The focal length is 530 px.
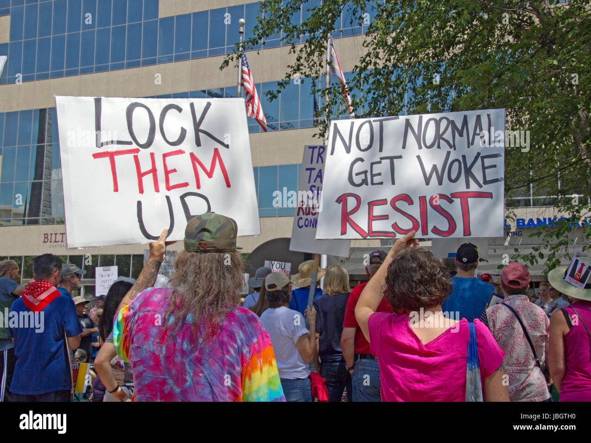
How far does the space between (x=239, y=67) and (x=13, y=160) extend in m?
19.3

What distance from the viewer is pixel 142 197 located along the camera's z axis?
140 inches

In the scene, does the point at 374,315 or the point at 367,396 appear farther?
the point at 367,396

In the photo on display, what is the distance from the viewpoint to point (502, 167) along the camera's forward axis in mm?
4009

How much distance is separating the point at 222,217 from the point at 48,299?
274 centimetres

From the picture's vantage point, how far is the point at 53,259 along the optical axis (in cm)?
452

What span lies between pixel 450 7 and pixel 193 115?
4772 millimetres

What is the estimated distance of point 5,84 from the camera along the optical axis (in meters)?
29.1

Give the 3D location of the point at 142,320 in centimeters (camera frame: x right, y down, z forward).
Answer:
(-58, 38, 201)

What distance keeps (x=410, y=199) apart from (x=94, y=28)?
26.6 m

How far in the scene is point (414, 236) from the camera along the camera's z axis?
3.59 metres

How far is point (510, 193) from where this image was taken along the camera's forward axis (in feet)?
30.5

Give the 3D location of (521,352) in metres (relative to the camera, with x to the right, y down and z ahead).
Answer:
(1.57, 0.91, 3.66)

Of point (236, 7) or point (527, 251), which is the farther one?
point (236, 7)

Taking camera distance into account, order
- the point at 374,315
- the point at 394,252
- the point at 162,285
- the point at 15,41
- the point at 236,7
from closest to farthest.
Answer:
the point at 374,315 < the point at 394,252 < the point at 162,285 < the point at 236,7 < the point at 15,41

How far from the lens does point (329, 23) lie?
29.5 ft

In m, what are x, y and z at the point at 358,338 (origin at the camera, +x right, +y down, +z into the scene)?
(0.49, 0.93, 4.15)

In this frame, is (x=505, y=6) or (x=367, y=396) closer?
(x=367, y=396)

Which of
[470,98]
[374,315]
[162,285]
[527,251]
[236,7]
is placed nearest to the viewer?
[374,315]

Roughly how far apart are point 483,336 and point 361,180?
217cm

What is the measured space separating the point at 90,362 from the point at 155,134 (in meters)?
4.50

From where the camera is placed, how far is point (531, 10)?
7.28 m

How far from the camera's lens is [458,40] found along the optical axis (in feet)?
28.5
